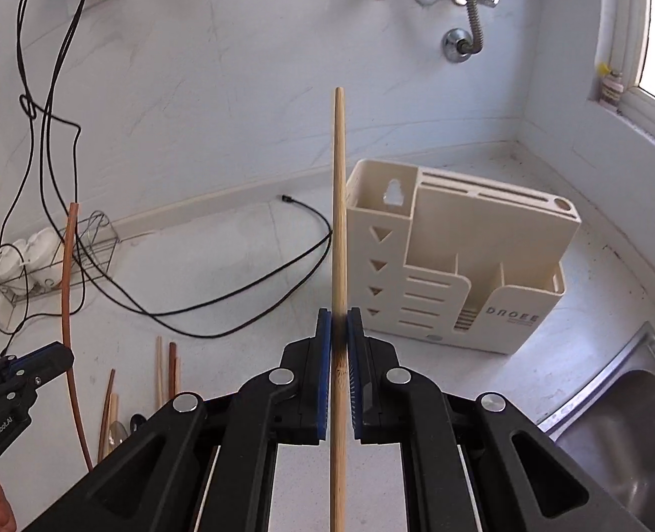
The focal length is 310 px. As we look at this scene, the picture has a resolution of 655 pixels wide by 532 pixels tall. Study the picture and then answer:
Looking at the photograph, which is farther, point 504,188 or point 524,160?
point 524,160

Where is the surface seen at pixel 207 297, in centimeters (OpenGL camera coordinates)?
(-16.0, -4.3, -38.9)

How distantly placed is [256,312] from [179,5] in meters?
0.42

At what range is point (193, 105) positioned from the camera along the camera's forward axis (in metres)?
0.37

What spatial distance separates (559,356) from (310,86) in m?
0.50

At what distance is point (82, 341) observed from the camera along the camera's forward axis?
340 mm

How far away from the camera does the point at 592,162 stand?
1.280 ft

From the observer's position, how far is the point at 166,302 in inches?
15.18

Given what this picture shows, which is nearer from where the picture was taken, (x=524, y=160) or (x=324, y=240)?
(x=324, y=240)

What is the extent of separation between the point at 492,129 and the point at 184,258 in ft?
2.09

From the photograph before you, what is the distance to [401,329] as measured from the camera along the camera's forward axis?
0.32 meters

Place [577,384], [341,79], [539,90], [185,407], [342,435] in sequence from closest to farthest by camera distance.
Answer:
1. [185,407]
2. [342,435]
3. [577,384]
4. [341,79]
5. [539,90]

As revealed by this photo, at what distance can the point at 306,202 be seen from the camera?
50.7 centimetres

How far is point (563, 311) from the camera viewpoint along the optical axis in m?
0.32

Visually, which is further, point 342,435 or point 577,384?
point 577,384

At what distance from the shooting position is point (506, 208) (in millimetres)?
220

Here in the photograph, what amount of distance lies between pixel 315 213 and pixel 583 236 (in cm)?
48.6

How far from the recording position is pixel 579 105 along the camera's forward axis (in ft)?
1.20

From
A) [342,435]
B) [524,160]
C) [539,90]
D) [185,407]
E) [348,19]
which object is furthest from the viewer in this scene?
[524,160]

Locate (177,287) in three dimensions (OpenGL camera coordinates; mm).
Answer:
(-214, -34, -403)

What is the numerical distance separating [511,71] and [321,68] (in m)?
0.39

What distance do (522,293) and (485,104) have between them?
451 mm

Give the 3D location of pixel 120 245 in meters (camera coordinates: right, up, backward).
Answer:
(-0.381, 0.031, -0.473)
